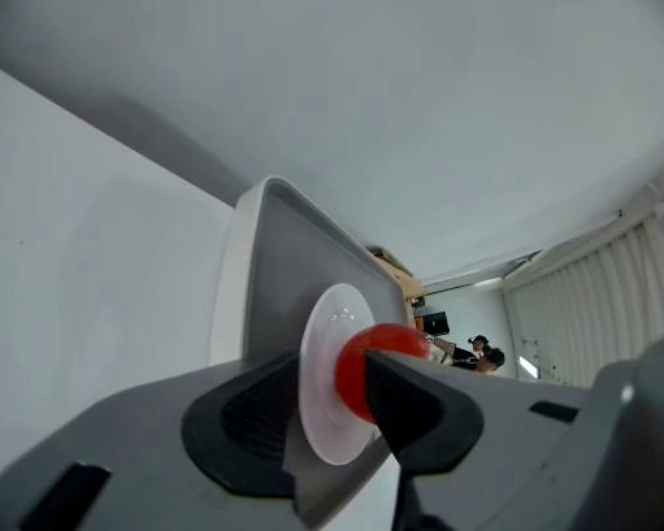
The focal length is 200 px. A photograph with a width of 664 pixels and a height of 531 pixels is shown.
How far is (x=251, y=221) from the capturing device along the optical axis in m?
0.123

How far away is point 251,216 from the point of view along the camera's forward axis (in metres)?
0.126

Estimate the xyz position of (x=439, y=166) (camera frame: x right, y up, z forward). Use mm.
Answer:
(198, 180, 309)

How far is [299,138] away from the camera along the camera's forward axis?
23.3cm

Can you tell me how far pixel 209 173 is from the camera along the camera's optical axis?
26.1cm

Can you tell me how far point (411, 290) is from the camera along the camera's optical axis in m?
1.435

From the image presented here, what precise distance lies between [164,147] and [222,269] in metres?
0.237

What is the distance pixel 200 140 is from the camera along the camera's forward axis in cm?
20.2

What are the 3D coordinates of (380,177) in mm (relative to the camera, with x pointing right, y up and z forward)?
(87, 160, 329)

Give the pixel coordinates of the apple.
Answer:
(360,364)

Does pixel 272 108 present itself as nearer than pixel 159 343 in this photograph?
No

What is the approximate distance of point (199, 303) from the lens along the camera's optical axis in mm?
105

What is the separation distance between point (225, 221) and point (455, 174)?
40.6cm

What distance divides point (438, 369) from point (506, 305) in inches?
219.16

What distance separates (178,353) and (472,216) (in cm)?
68.3

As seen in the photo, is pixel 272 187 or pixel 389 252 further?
pixel 389 252

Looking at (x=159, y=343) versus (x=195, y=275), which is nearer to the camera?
(x=159, y=343)

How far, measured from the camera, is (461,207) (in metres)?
0.452
